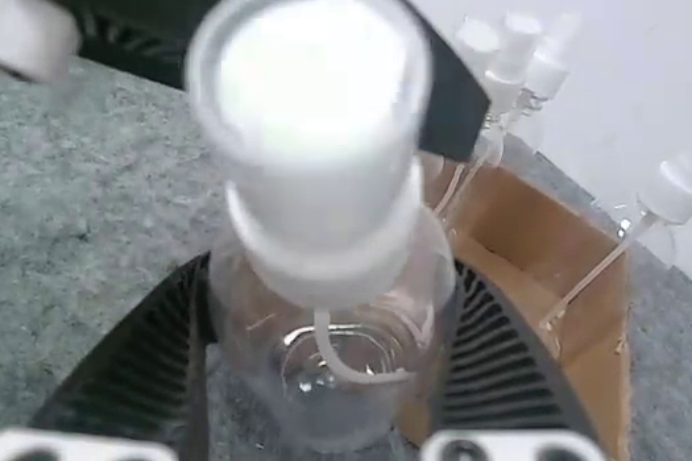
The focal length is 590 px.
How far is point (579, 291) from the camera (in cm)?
33.5
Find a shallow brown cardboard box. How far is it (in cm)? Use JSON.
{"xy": [513, 233], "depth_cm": 34.3}
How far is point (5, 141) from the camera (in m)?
0.27
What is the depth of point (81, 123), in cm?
29.7
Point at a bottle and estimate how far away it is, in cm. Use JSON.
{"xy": [547, 73], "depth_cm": 26.9}
